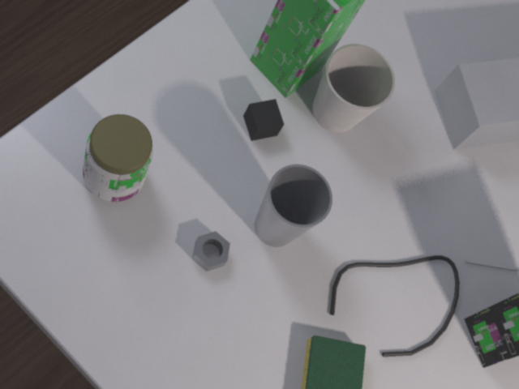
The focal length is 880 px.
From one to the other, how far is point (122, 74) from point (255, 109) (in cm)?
17.0

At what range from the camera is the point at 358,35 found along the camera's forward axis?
1192 millimetres

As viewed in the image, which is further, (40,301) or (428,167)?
(428,167)

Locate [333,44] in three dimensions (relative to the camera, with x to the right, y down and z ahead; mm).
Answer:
(91, -184, 1076)

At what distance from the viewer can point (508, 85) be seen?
1.128 metres

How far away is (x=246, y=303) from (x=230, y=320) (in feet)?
0.091

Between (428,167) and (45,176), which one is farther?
(428,167)

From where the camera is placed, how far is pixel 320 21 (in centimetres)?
97.2

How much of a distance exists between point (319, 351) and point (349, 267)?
11.8 centimetres

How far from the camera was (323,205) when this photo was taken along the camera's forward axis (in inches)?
38.83

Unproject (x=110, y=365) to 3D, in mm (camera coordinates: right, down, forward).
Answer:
(-163, 187, 965)

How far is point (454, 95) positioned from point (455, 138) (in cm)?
5.8

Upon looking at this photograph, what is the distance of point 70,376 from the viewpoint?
1.703 metres

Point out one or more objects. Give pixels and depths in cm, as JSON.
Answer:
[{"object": "block", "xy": [263, 119], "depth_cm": 107.3}, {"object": "nut", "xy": [216, 242], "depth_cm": 102.9}]

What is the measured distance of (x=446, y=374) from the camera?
105.4 cm

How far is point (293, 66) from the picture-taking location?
1.069m

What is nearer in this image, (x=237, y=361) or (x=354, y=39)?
(x=237, y=361)

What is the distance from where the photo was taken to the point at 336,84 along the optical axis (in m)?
1.136
